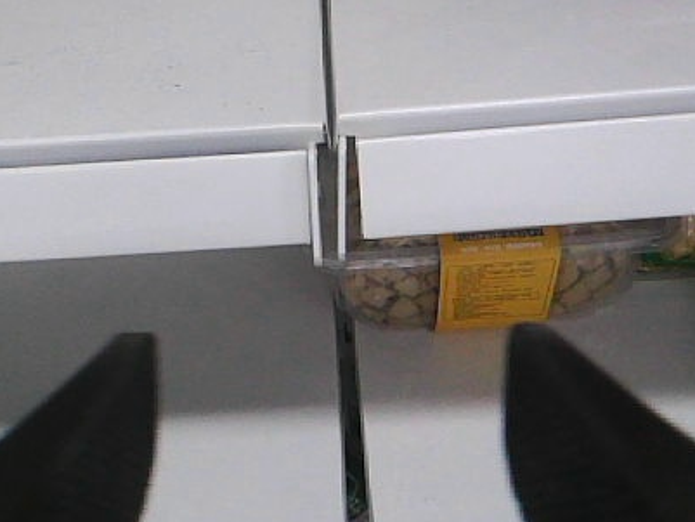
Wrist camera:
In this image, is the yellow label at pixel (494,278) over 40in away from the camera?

nope

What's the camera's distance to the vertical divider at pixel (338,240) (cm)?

24.8cm

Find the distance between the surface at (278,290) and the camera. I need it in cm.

62.9cm

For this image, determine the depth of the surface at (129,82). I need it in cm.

26.6cm

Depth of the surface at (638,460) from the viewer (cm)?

9.9cm

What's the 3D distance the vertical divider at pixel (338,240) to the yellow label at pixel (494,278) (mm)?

297mm

